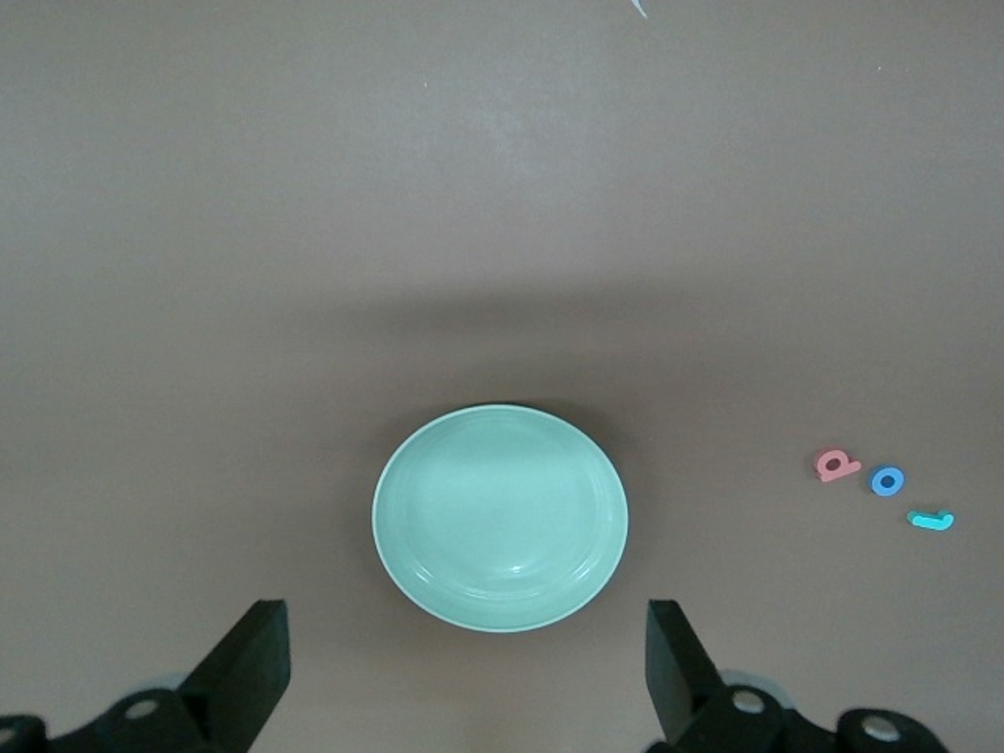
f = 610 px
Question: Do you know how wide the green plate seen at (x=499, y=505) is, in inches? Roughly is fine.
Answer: 8 inches

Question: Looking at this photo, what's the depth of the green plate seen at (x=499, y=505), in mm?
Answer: 491 millimetres

